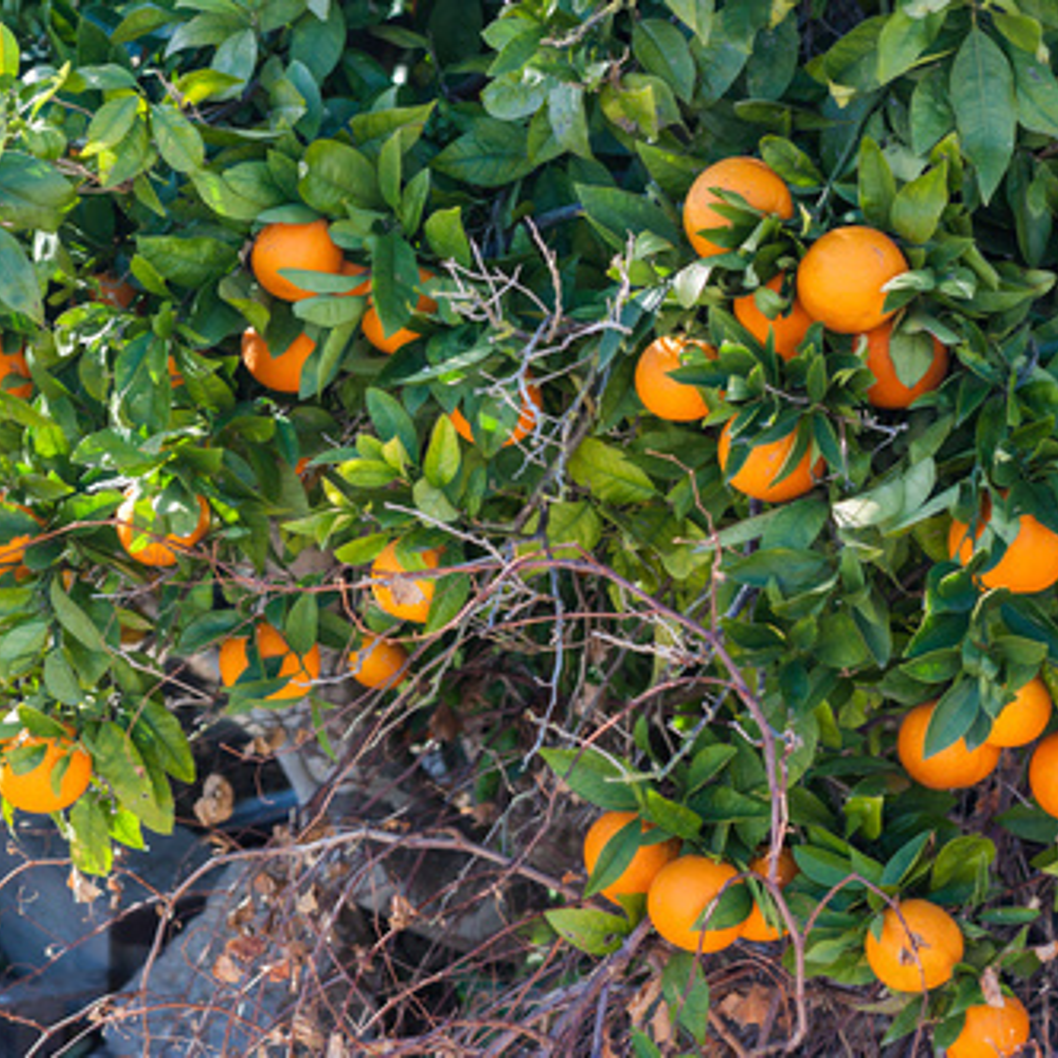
**What's the camera depth reading for the green leaf at (983, 109)? I need it in meters. No need to be exact.**
About 1.3 m.

**The green leaf at (983, 109), length end to end? I need it in meters. No need to be exact.**
About 0.1 m.

**What depth would a depth sensor at the camera report for the orange fruit at (1018, 557)? I need it in meters. No need to be exact.**
About 1.3 m.

